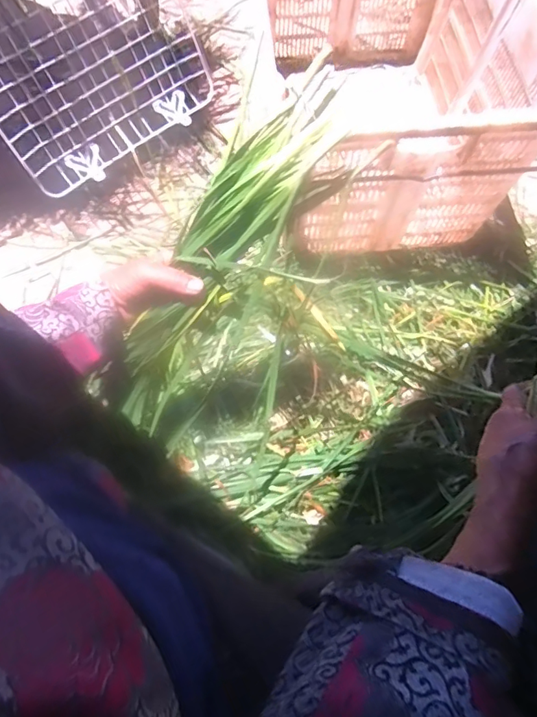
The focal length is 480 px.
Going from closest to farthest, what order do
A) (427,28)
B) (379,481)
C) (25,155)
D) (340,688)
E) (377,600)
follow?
(340,688)
(377,600)
(379,481)
(25,155)
(427,28)

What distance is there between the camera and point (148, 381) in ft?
1.741

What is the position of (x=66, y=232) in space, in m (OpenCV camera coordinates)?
(-0.444, -0.277, 1.024)

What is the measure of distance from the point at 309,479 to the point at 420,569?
28.2cm

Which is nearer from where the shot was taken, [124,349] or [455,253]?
[124,349]

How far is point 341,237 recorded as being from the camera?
965 mm

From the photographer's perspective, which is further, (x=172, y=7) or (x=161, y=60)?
(x=172, y=7)

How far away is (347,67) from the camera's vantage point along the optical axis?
128.2cm

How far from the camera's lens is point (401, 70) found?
1260 millimetres

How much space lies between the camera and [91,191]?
1057mm

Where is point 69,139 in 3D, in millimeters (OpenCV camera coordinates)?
(-391, -431, 913)

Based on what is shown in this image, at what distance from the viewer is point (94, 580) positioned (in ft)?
0.783

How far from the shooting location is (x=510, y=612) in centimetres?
30.0

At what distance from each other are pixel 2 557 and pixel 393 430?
532mm

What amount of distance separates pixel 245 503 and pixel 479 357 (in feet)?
1.592

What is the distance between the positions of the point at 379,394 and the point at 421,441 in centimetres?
8.6

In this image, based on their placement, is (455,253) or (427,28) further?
(427,28)

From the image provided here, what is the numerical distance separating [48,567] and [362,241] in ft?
2.893

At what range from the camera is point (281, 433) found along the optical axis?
631 millimetres

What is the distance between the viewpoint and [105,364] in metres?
0.500

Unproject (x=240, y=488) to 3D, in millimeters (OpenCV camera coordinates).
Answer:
(-36, 161, 600)

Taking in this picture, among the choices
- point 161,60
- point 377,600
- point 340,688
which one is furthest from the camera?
point 161,60

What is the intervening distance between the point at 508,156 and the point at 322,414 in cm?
51.3
